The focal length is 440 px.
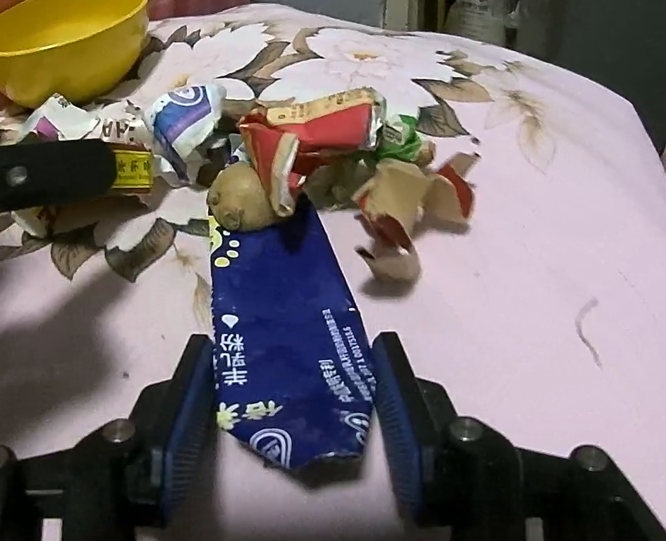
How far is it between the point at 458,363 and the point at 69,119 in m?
0.256

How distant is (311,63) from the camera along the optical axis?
239 millimetres

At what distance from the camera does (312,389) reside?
0.111m

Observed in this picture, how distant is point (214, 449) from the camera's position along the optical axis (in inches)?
4.27

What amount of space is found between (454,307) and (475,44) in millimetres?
228

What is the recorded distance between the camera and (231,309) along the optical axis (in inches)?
5.09

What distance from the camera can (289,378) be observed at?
0.113m

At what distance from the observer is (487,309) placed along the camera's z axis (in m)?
0.134

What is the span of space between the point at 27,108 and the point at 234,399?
0.297 meters

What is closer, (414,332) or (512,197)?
(414,332)

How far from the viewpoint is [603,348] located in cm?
12.1

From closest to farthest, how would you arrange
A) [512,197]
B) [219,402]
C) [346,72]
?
[219,402] < [512,197] < [346,72]

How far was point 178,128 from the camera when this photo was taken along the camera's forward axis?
0.177 m

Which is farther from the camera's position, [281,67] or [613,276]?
[281,67]

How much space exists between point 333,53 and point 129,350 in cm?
20.4

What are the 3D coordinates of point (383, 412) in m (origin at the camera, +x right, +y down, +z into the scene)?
(0.013, 0.036, 0.105)

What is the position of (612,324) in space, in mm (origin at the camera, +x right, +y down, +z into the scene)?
(95, 20, 125)

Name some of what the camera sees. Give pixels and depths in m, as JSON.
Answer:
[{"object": "crumpled white-and-blue wrapper", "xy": [184, 117], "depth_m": 0.178}, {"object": "potato", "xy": [240, 198], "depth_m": 0.149}, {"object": "long blue wrapper", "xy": [290, 300], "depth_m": 0.132}, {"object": "red wrapper", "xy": [318, 131], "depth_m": 0.149}]
